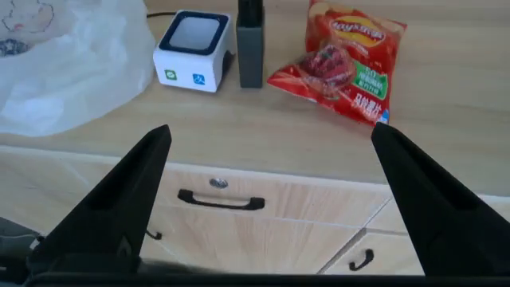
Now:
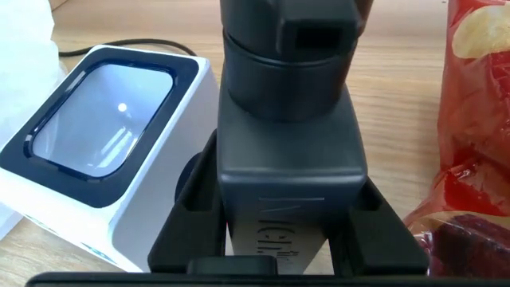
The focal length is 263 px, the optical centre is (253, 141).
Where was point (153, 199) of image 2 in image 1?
[215, 51]
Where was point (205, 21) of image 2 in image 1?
out of view
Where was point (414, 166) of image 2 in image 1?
hidden
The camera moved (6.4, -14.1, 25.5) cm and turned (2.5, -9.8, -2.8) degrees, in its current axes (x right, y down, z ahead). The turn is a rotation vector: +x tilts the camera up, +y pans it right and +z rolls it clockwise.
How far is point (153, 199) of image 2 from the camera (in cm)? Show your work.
Match in image 1: (215, 51)
Lens distortion: small
With the camera's turn undone = (215, 51) rotated by (-2.5, 9.8, 2.8) degrees = (265, 64)
Disparity in y = 64 - 199 = -135 px
Pixels from centre = 64 - 141 = -77 px
Depth = (focal length · move down - pixels from centre · move ahead) / disparity = (263 · (-14.1) - (-77) · 25.5) / (-135) = (-3708.3 - (-1963.5)) / (-135) = -1744.8 / (-135) = 12.9 cm
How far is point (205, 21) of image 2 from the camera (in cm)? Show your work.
Match in image 1: out of view, so can't triangulate
Depth ≈ 34.8 cm
